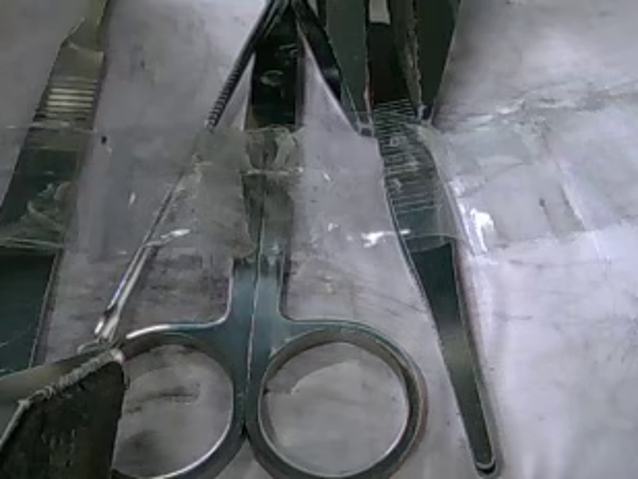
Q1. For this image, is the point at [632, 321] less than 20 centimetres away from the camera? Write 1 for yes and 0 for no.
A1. 1

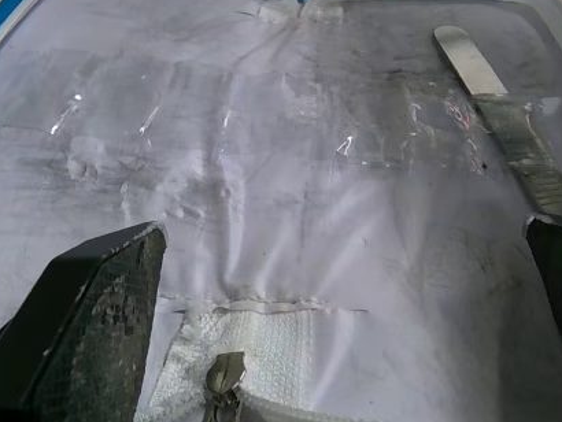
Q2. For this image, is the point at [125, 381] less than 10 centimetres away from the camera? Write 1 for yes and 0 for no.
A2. 1

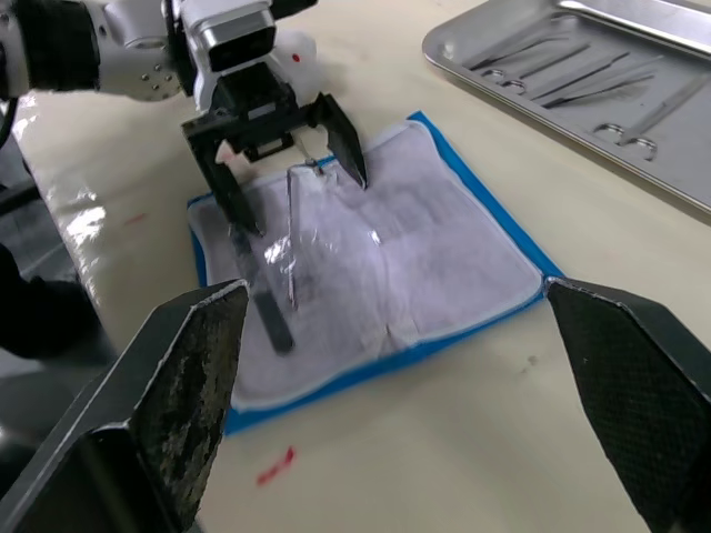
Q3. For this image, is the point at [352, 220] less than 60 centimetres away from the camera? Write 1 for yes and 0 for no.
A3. 1

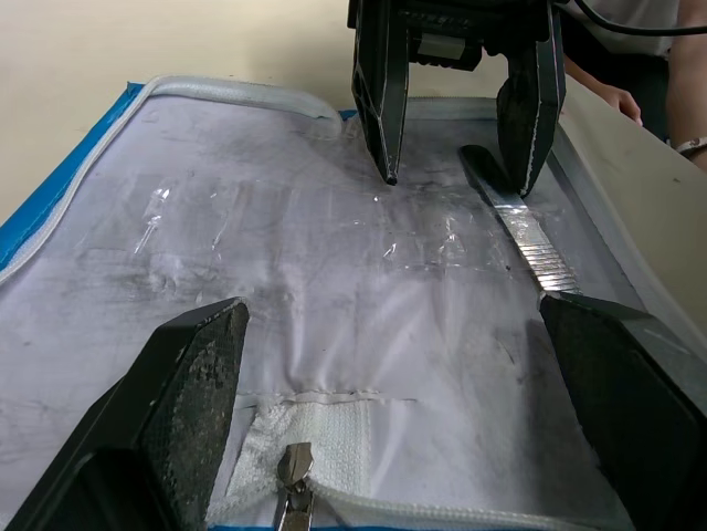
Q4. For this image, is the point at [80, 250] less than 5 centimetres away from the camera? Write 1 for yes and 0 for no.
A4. 0

